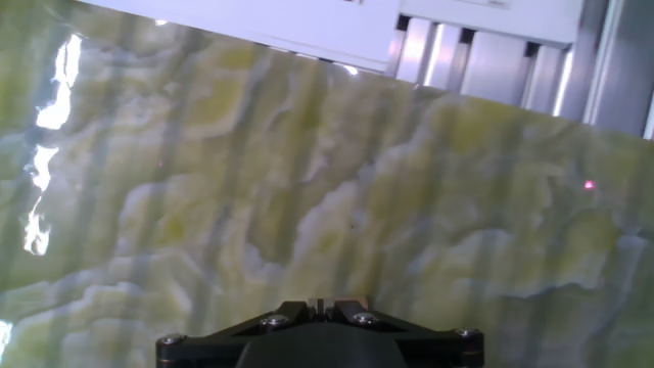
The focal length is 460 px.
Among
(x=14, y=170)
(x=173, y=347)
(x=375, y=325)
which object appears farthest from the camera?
(x=14, y=170)

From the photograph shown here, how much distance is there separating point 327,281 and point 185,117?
5.12 inches

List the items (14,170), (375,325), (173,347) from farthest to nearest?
(14,170) → (375,325) → (173,347)

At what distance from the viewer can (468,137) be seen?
0.909 feet

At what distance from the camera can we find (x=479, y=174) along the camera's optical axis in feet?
0.909

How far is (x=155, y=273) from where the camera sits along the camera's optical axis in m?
0.276

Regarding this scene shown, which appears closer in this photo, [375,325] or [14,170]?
[375,325]

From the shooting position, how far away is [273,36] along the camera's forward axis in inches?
10.88

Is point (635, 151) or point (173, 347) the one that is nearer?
point (173, 347)

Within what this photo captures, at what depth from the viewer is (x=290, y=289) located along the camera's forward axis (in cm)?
27.6

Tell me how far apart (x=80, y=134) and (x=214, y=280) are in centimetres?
11.8

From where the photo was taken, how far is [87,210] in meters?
0.276

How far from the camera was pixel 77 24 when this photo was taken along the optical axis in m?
0.276

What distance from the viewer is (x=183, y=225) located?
10.87 inches

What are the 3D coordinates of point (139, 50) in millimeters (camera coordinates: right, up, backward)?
(-113, 77, -276)

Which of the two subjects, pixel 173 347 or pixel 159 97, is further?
pixel 159 97

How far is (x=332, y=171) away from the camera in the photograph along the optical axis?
277 millimetres

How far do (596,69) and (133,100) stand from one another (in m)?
0.278

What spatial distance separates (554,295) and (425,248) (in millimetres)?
81

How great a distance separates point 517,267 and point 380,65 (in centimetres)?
14.6

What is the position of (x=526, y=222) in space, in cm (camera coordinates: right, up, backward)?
(11.8, -2.6, -27.7)

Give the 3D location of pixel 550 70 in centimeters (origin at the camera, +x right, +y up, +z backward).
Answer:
(13.2, 6.6, -27.9)

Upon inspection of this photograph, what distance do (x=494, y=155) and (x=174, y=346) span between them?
8.70 inches
